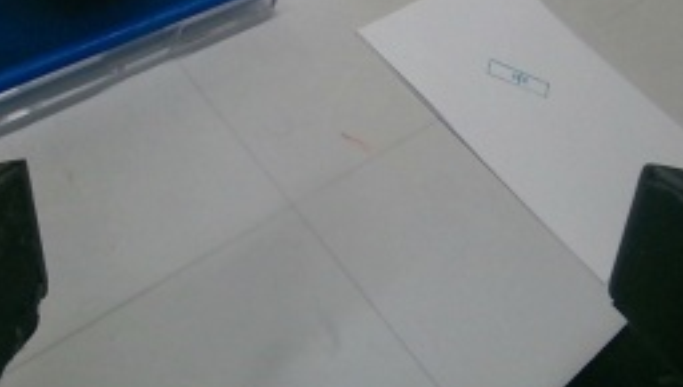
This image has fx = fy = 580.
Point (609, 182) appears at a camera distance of 0.262 meters.
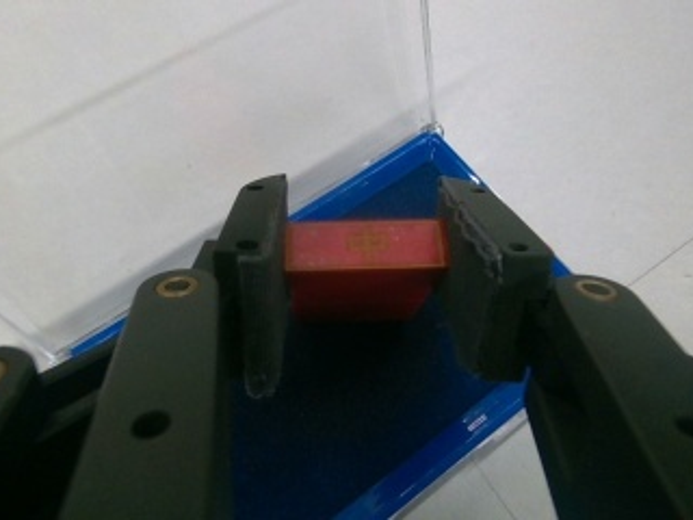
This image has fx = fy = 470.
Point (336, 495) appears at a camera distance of 0.116 meters.
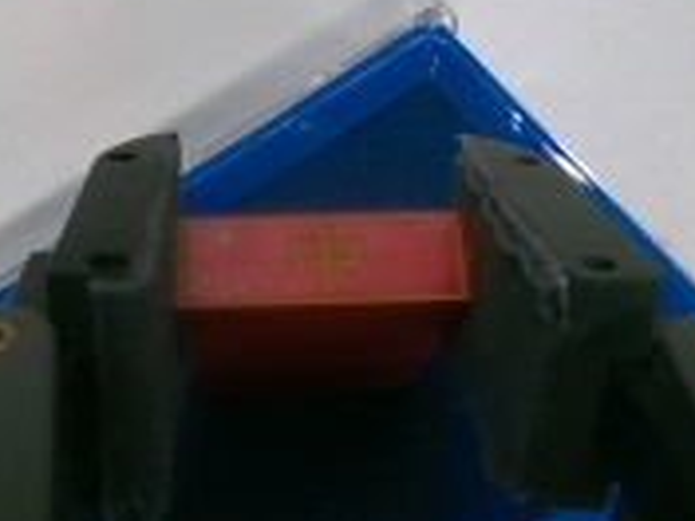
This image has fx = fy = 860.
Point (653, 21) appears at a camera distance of 0.174 meters.
